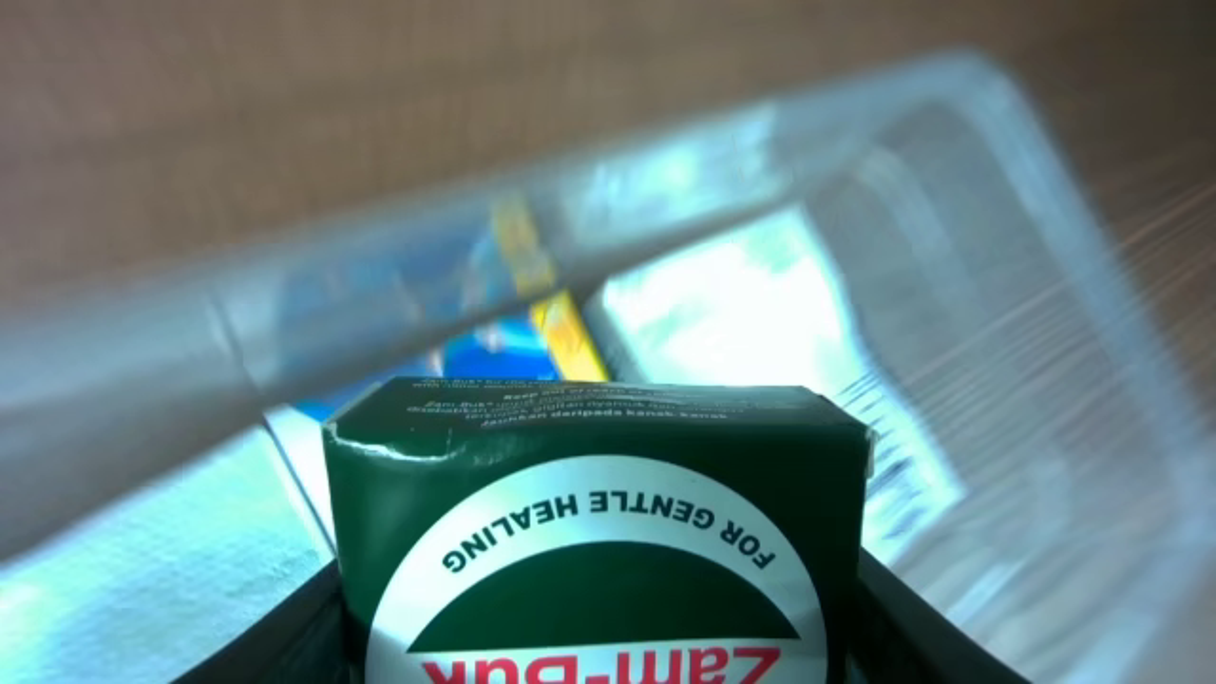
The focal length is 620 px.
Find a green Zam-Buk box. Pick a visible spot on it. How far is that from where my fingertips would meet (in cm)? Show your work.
Where the fingertips would meet: at (603, 561), depth ≈ 9.5 cm
Green Zam-Buk box: at (601, 531), depth ≈ 7.0 cm
Ahead = object depth - fingertip depth = 7.0 - 9.5 = -2.5 cm
Right of the fingertips ≈ 0.0 cm
Down from the fingertips ≈ -1.2 cm
Straight-line distance = sqrt(ahead^2 + right^2 + down^2) = sqrt((-2.5)^2 + 0.0^2 + (-1.2)^2) = 2.8 cm
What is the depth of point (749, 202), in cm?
24.8
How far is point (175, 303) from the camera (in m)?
0.17
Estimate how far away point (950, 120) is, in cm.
30.5
